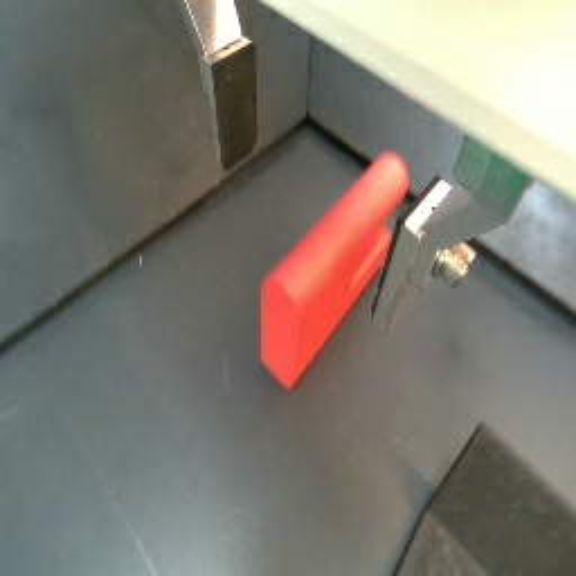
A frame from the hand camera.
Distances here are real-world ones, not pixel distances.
The distance of the point at [129, 91] from the point at [311, 412] is about 19.2 cm.
The Euclidean distance from the point at [93, 217] to the point at [536, 248] measures 29.2 cm.
The point at [311, 412] is at a depth of 19.5 cm.
In camera coordinates, the point at [129, 91] has a depth of 22.9 cm.
Looking through the camera, the point at [496, 550] is about 15.4 cm away.
